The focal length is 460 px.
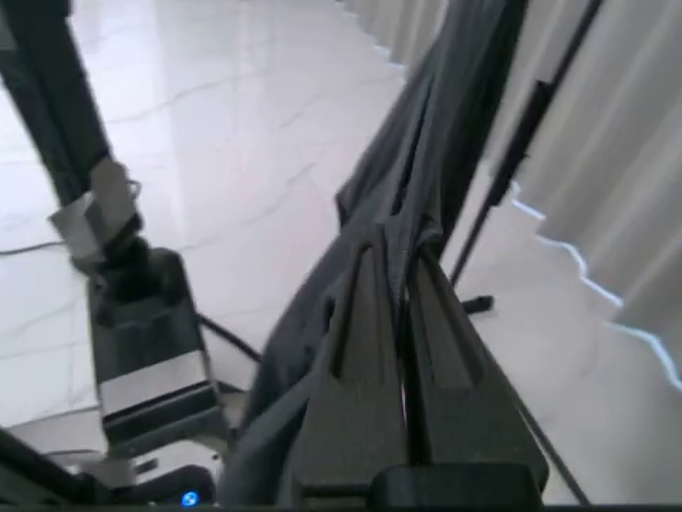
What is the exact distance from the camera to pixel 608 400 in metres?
1.26

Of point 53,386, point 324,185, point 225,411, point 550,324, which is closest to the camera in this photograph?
point 225,411

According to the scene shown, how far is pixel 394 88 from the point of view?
2.26 metres

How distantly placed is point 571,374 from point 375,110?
54.64 inches

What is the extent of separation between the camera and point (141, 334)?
2.236 feet

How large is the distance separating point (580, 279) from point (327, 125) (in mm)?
1175

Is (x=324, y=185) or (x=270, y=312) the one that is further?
(x=324, y=185)

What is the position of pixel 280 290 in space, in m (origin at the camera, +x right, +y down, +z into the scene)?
(-0.179, 0.102, 1.379)

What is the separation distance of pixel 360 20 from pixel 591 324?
2.20m

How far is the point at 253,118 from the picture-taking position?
1.99 meters

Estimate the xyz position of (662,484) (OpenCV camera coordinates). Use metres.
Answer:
(0.794, 0.563, 1.115)

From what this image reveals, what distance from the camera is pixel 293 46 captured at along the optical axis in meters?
2.50

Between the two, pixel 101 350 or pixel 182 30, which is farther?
pixel 182 30

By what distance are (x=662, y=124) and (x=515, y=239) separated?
1.875 feet

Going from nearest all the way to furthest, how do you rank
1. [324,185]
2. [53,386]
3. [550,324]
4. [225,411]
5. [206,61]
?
1. [225,411]
2. [53,386]
3. [550,324]
4. [324,185]
5. [206,61]

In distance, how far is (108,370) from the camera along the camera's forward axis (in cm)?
64.3

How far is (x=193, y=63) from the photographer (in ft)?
7.46

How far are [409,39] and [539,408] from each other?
1.88 meters

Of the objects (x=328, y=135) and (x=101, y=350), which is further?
(x=328, y=135)

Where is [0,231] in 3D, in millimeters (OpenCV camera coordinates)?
(-1059, -78, 1445)

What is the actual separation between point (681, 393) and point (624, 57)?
3.261 feet

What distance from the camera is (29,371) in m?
1.14

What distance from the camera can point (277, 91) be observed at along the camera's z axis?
215.8 centimetres
